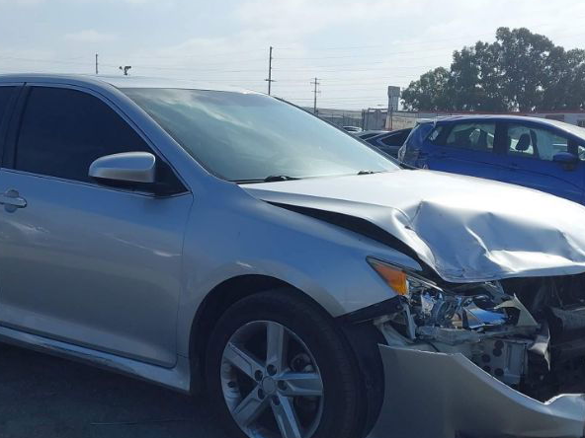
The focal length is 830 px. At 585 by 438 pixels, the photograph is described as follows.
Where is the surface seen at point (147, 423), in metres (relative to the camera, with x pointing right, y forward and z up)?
(-0.70, 3.91, -0.98)

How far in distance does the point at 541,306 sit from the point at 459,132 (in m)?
8.24

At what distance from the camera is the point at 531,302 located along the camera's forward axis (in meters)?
3.39

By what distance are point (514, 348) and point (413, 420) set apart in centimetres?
46

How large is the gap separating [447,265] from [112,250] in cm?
154

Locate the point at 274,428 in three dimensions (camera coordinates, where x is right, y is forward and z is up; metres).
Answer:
(-0.08, 3.49, -0.89)

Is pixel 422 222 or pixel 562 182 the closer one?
pixel 422 222

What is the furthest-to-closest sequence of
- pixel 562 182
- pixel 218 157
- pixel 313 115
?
pixel 562 182 → pixel 313 115 → pixel 218 157

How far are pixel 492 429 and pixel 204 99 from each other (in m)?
2.41

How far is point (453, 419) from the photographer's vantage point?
2949mm

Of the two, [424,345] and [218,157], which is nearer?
[424,345]

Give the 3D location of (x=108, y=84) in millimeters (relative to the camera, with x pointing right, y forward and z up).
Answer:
(-947, 4293, 690)

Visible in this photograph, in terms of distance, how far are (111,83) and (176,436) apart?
6.03 ft

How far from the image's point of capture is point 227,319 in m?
3.45

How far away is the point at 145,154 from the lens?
3.67 m

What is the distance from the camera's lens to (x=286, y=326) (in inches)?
129

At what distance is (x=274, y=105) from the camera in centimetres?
498

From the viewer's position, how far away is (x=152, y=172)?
143 inches

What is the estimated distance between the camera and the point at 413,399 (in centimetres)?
302

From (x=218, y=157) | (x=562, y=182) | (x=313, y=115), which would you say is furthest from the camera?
(x=562, y=182)

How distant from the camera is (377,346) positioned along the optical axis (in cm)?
310

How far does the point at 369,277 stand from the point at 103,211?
1.42 m
